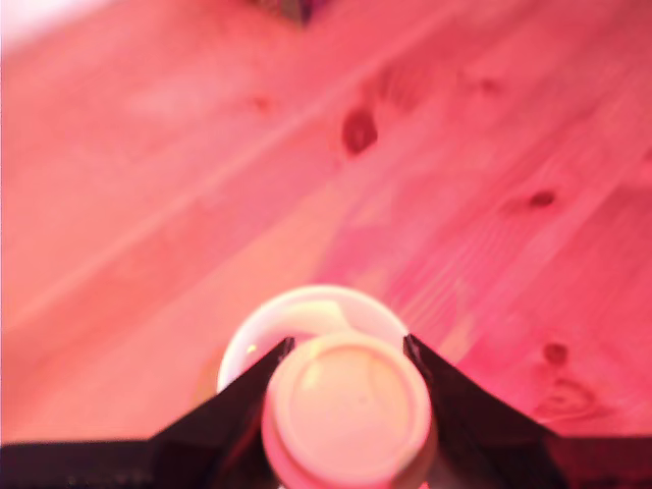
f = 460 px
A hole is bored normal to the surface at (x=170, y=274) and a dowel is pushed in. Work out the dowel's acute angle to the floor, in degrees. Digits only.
90
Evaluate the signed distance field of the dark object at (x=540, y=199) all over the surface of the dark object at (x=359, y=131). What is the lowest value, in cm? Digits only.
11.3
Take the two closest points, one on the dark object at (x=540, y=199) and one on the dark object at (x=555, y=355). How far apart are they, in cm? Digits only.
9.3
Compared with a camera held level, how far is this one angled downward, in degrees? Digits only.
65
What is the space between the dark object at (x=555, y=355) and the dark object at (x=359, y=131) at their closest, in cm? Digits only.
17.1
